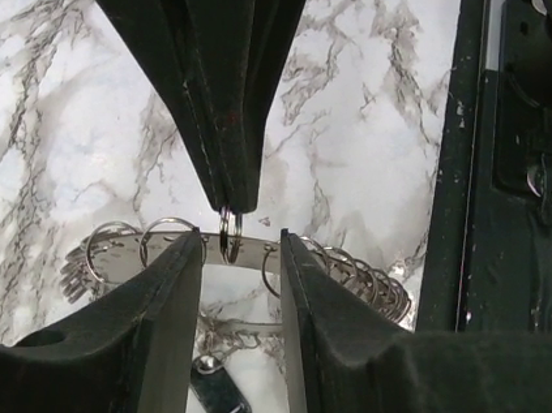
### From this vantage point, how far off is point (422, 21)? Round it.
43 centimetres

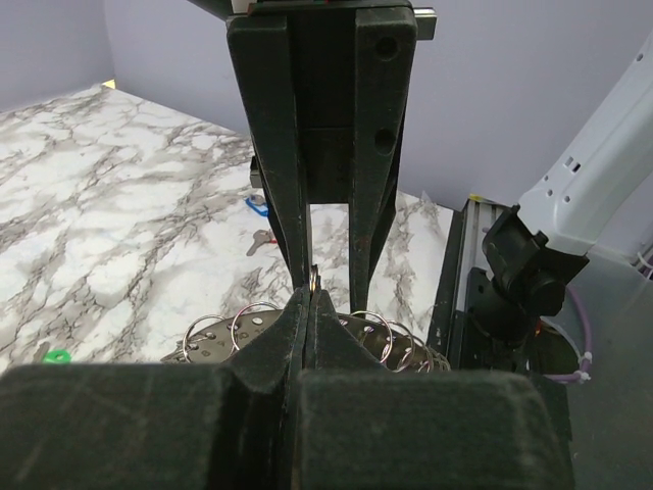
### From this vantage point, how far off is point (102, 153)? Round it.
59 centimetres

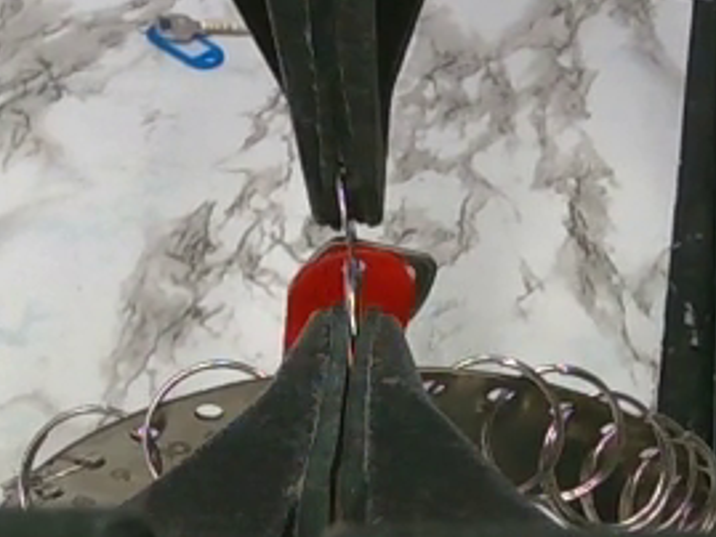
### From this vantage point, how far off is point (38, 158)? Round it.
48 centimetres

